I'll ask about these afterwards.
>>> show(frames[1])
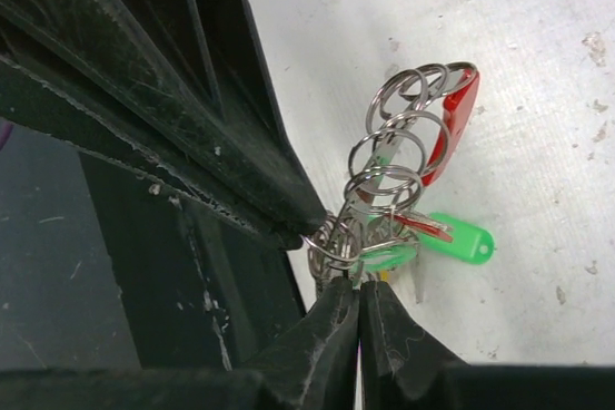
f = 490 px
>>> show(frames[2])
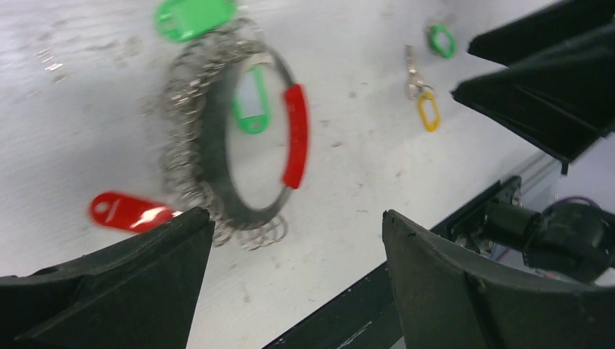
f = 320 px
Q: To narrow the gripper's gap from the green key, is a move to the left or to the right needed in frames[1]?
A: Right
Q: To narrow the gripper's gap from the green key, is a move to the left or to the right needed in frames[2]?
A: Left
